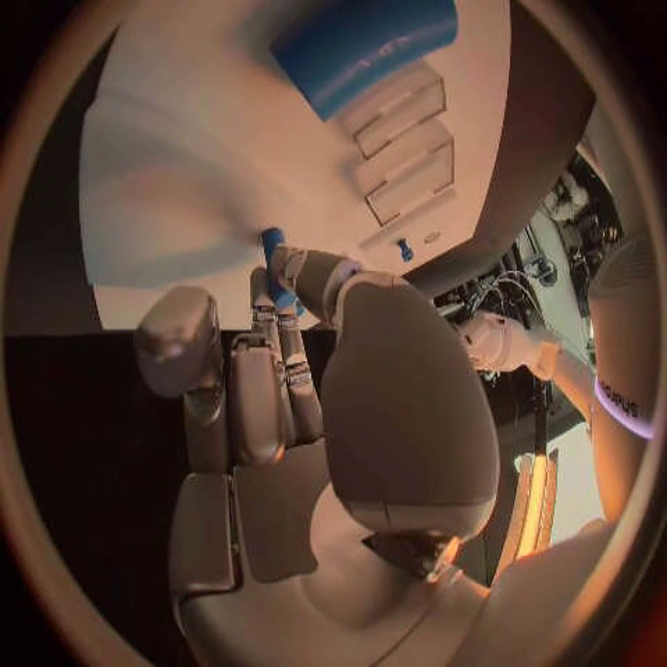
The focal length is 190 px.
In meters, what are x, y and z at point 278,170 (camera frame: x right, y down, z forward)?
(-0.029, -0.077, 0.094)

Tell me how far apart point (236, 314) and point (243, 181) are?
17.8 centimetres

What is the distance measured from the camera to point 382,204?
126 millimetres

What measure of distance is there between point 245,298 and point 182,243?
10.9cm

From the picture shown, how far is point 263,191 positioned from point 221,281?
9.7 cm

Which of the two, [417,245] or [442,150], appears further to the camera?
[417,245]

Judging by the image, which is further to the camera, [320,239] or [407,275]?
[407,275]

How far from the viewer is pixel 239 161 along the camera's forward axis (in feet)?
0.262

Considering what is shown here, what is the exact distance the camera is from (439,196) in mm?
143

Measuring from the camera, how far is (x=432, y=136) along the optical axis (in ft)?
0.273

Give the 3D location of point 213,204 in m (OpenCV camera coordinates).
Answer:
(-0.073, -0.065, 0.097)

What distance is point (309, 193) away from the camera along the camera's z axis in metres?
0.120

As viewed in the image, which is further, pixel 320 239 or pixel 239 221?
pixel 320 239

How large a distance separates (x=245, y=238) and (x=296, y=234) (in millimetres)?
44

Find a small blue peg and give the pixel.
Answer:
(271, 253)

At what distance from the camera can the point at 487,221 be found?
0.712 feet

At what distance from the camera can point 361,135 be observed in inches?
3.15

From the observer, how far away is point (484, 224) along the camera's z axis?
0.732ft
